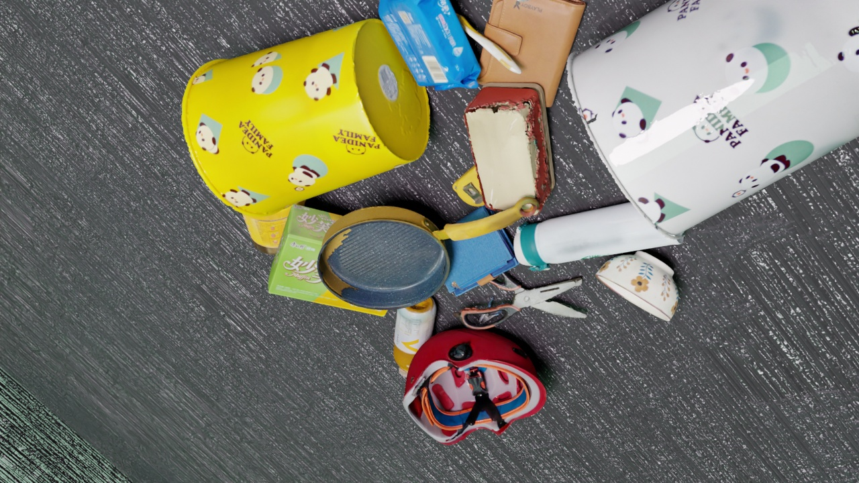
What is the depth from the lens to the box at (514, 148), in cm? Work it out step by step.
Opposite edges: (489, 86), (504, 210)
Physical size parallel to the image plane ≈ 16.2 cm
Size in pixels = √((504 - 489)² + (210 - 86)²) = 125 px
Focal length ≈ 620 px
Depth = focal length · physical size / size in pixels = 620 · 16.2 / 125 = 80.4 cm
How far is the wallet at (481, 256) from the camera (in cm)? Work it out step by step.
Opposite edges: (445, 283), (512, 247)
Physical size parallel to the image plane ≈ 11.8 cm
Size in pixels = √((512 - 445)² + (283 - 247)²) = 76 px
Depth = focal length · physical size / size in pixels = 620 · 11.8 / 76 = 96.3 cm
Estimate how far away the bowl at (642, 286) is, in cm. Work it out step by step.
Opposite edges: (601, 265), (676, 309)
Physical size parallel to the image plane ≈ 11.7 cm
Size in pixels = √((676 - 601)² + (309 - 265)²) = 87 px
Depth = focal length · physical size / size in pixels = 620 · 11.7 / 87 = 83.4 cm
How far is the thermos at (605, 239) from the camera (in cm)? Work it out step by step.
Opposite edges: (515, 256), (661, 230)
Physical size parallel to the image plane ≈ 20.3 cm
Size in pixels = √((661 - 515)² + (256 - 230)²) = 148 px
Depth = focal length · physical size / size in pixels = 620 · 20.3 / 148 = 85.0 cm
